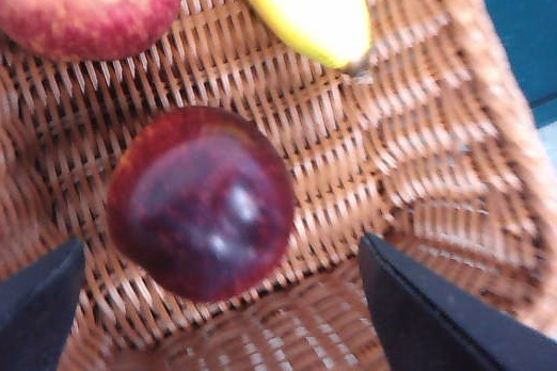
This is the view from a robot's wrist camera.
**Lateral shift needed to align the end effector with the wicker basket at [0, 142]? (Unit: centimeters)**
8.1 left

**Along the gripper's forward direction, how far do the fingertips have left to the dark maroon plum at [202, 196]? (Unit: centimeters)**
1.7

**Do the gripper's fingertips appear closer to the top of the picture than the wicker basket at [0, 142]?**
no

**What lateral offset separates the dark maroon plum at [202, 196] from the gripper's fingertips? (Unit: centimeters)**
0.7 left

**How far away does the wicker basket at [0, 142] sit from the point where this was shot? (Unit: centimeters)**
17.4

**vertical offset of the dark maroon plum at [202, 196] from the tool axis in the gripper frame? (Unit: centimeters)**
0.6 up

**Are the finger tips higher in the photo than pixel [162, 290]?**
yes

